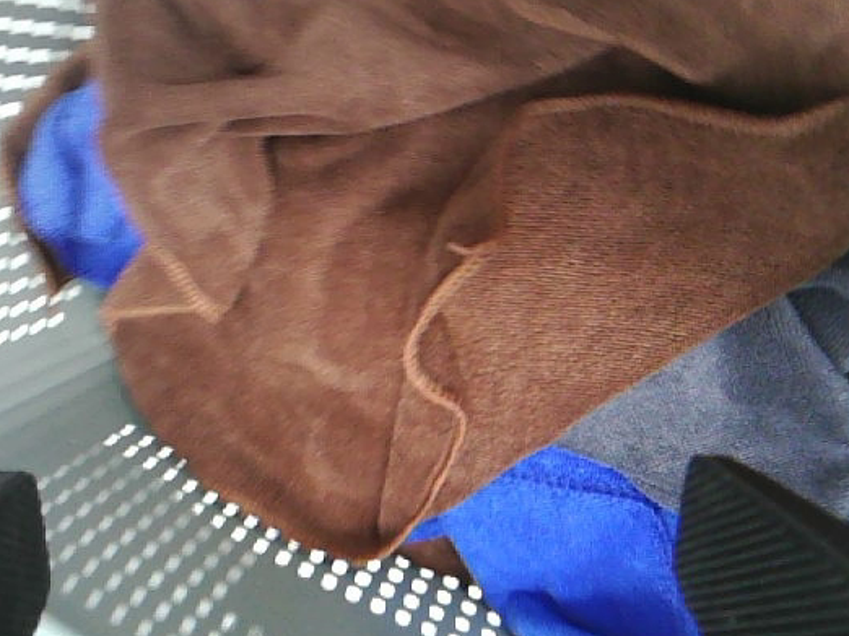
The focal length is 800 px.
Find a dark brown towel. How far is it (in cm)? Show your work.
Pixel: (376, 249)
Edges: (137, 257), (836, 257)
Span in pixels = 836 - 137 = 699 px
Real span ≈ 24.5 cm
Distance from the camera = focal length · real span / span in pixels = 800 · 24.5 / 699 = 28.0 cm
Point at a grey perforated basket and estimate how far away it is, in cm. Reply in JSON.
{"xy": [246, 607], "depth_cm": 28.3}
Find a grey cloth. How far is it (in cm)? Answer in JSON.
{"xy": [750, 396], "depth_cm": 25.3}
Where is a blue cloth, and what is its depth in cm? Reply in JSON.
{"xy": [571, 558], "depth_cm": 28.3}
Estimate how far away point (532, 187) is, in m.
0.255
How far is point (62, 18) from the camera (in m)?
0.305
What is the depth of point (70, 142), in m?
0.307
